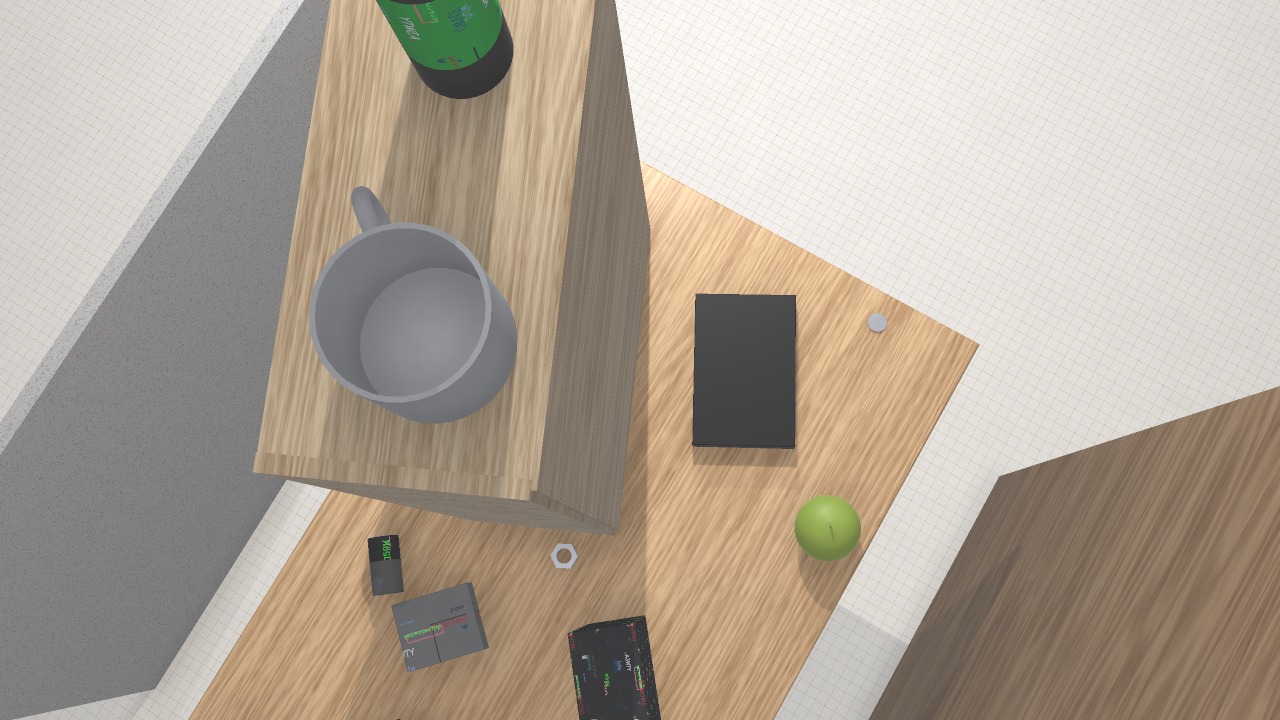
> How far off is the coin seen at column 877, row 322 from the box seen at column 744, row 371, in cm? A rough figure will do. Spell it out.
sixteen centimetres
> Camera-to-surface at column 786, row 13 range, in cm? A rough figure will do. Spell it out.
two hundred five centimetres
> Depth estimate for the coin seen at column 877, row 322, please. Give it in cm. A rough figure will do. Spell it out.
one hundred twenty-seven centimetres
> Going by depth from the camera, is the box seen at column 744, row 371 the nearer one relative to the mug seen at column 411, row 319?
nope
> Please report the distance between the lens and the nut seen at column 557, row 551. Give it in cm. A rough figure will do. Spell it out.
one hundred twenty-three centimetres
> Relative to the camera, is the surface at column 119, row 677 nearer than the surface at column 1159, row 443?
nope
> How far does the camera sit from the surface at column 707, row 304, in cm? A rough figure will do. Spell it out.
one hundred twenty-seven centimetres
> Estimate the camera's range to the surface at column 907, row 67. Give it in cm. A rough figure will do. Spell it out.
two hundred one centimetres
